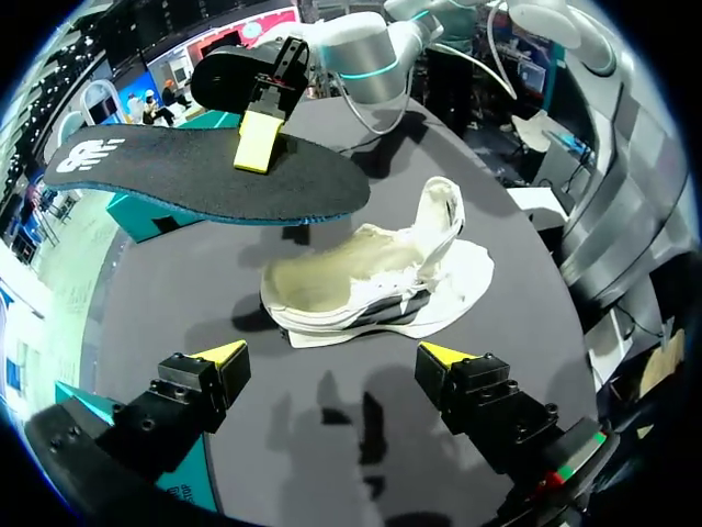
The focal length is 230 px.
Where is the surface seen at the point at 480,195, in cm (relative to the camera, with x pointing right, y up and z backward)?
(28.1, 13.6, -40.1)

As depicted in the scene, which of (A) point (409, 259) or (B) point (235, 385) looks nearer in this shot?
(B) point (235, 385)

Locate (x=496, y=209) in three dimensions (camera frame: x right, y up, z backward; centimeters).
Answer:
(30.2, 10.6, -37.8)

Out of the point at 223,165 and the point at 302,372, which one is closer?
the point at 223,165

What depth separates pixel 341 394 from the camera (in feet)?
0.799

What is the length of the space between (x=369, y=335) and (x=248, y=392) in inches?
6.91

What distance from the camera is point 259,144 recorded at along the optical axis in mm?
124

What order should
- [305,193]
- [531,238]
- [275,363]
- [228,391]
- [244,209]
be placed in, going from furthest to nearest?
[531,238]
[275,363]
[305,193]
[244,209]
[228,391]

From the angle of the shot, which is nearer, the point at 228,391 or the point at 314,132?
the point at 228,391

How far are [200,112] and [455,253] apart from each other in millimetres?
3008

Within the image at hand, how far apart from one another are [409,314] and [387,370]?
0.076 m

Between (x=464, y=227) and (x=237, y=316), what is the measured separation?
15.45 inches

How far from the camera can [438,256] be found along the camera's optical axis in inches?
6.88

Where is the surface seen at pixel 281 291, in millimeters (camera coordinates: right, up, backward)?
(-59, -27, -217)

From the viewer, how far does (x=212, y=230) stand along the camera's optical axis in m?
0.410

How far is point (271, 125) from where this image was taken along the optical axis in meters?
0.126

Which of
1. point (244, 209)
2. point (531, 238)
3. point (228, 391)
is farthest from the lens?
point (531, 238)

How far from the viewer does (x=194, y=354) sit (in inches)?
10.90

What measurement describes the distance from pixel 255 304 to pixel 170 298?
0.186 metres

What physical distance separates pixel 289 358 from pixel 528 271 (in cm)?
39.6

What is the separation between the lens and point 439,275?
21.2cm

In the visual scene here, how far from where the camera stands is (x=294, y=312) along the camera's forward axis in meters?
0.217

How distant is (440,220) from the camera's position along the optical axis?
200 mm
